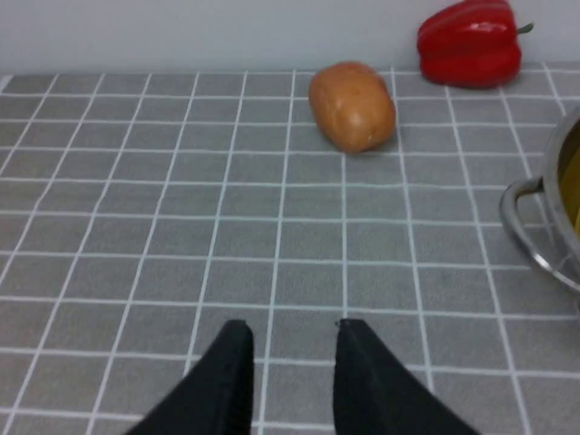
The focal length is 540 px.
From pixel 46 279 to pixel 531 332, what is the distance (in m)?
0.307

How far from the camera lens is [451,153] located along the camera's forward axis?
435mm

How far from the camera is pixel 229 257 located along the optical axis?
1.211 feet

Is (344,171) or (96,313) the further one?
(344,171)

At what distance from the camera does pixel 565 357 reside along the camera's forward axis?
0.316 meters

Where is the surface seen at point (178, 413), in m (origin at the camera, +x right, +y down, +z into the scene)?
(-0.016, 0.028, 0.078)

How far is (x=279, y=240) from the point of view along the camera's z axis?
0.378m

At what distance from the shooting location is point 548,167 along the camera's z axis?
31.9cm

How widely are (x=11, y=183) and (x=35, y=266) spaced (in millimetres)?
91

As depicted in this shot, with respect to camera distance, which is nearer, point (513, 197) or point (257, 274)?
point (513, 197)

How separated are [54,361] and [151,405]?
67mm

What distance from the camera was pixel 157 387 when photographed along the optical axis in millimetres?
307

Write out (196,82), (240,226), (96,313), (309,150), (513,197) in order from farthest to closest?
(196,82) → (309,150) → (240,226) → (96,313) → (513,197)

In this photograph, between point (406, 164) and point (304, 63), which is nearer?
point (406, 164)

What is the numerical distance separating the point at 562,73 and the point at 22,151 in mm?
475

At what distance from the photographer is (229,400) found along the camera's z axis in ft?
0.269

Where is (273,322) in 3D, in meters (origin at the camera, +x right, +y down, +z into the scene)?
(-0.010, 0.065, 0.334)

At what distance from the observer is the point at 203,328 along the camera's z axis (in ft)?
1.089

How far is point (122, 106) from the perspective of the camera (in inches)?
18.98

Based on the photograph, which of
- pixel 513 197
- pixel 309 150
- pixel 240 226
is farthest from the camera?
pixel 309 150

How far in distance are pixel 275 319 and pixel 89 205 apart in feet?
0.561

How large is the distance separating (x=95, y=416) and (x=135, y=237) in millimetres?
127

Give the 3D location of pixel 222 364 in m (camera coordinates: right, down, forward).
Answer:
(-0.012, 0.025, 0.093)
